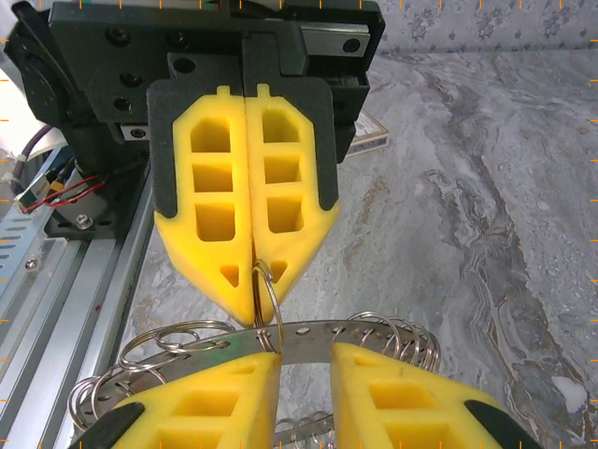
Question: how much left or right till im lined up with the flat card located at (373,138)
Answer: Right 0.079 meters.

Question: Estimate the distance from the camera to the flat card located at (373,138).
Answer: 0.395 meters.

